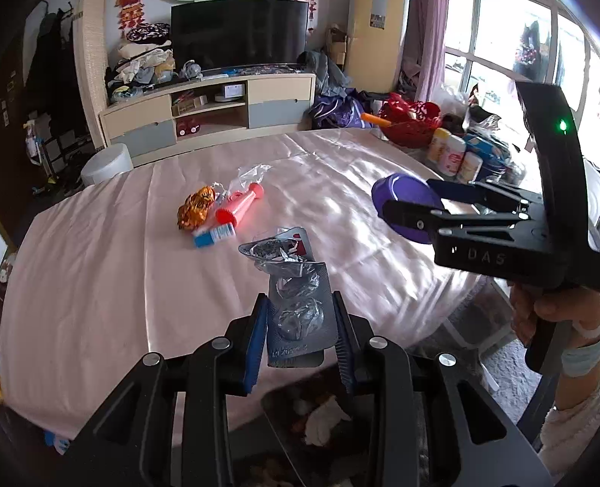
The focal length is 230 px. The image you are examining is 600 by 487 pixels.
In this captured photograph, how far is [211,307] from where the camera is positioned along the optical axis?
23.9 cm

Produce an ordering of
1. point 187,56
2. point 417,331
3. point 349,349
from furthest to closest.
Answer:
1. point 187,56
2. point 417,331
3. point 349,349

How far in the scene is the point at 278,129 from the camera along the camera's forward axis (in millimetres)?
1526

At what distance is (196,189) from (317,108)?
4.686ft

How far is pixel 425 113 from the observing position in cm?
57.1

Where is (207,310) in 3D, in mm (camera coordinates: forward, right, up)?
(236, -102, -74)

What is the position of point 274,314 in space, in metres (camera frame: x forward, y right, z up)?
(0.113, -0.013, -0.036)

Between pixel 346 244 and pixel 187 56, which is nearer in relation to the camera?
pixel 346 244

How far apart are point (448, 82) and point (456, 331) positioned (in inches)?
82.17

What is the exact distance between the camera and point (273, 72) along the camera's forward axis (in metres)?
1.255

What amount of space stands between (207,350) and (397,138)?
2.187ft

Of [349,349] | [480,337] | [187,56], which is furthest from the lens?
[187,56]

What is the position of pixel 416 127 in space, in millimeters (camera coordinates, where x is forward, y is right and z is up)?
(520, 315, 313)

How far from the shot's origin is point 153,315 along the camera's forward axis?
22.1 cm

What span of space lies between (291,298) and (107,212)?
435 mm

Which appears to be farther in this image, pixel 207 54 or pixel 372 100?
pixel 372 100

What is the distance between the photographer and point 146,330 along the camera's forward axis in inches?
8.16

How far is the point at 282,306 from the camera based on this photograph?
0.377 feet

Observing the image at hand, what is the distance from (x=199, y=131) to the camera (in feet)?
4.534

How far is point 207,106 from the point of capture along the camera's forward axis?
1.276 metres

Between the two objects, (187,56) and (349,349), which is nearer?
(349,349)

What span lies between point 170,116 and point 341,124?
1.152 meters

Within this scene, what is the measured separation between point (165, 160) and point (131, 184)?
0.354ft
